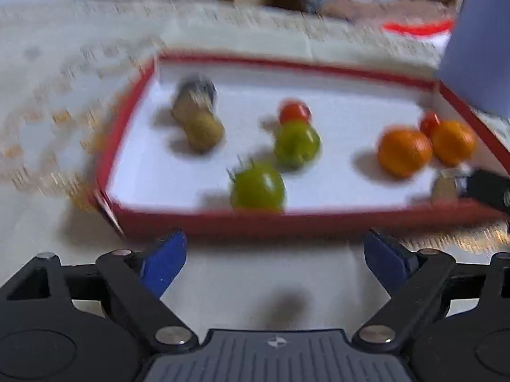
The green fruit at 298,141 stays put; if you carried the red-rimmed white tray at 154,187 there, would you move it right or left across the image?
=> right
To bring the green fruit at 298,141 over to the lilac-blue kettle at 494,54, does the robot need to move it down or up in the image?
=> up
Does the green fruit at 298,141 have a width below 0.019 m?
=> no
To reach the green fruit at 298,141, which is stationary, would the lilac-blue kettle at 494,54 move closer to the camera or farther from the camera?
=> closer
